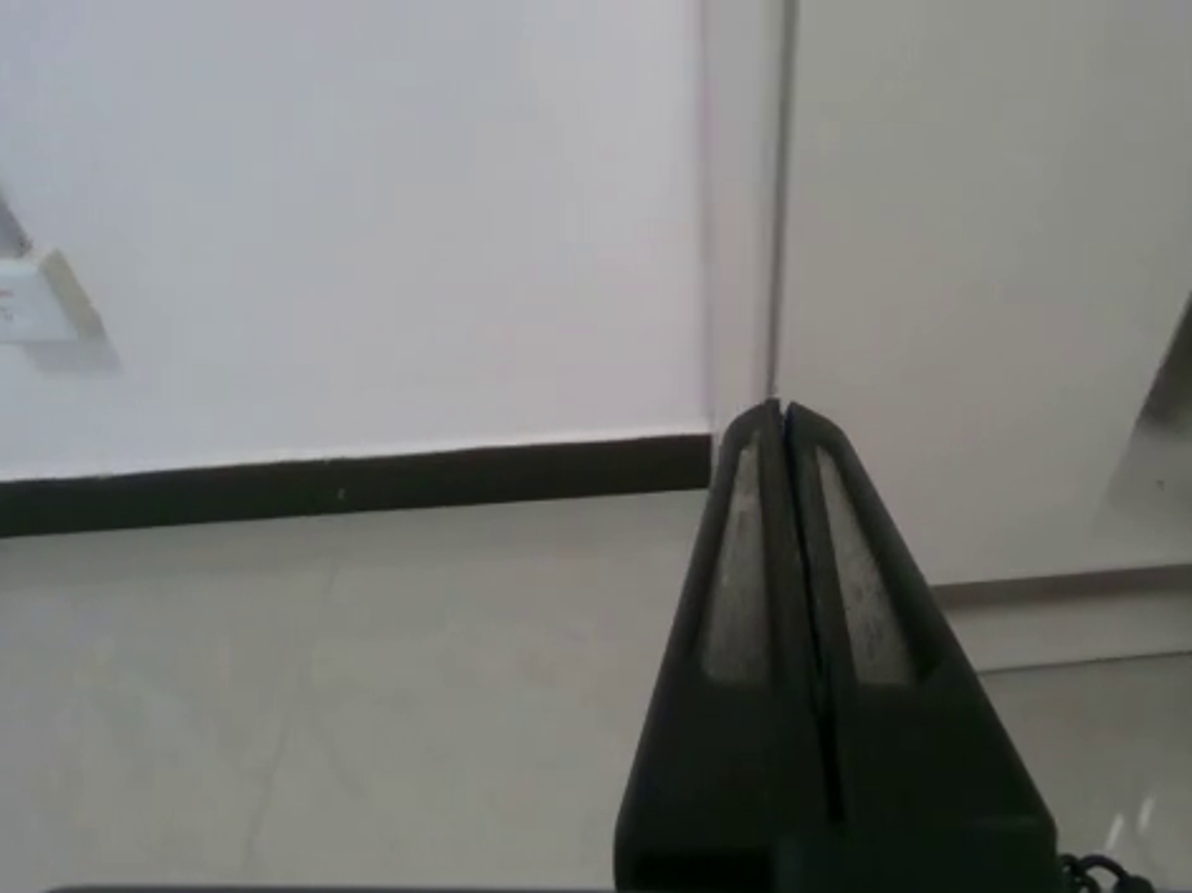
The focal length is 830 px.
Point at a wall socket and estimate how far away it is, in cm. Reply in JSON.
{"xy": [16, 299], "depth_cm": 53.2}
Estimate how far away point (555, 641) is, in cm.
60.8
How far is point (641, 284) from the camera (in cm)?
60.0
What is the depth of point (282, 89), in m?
0.498
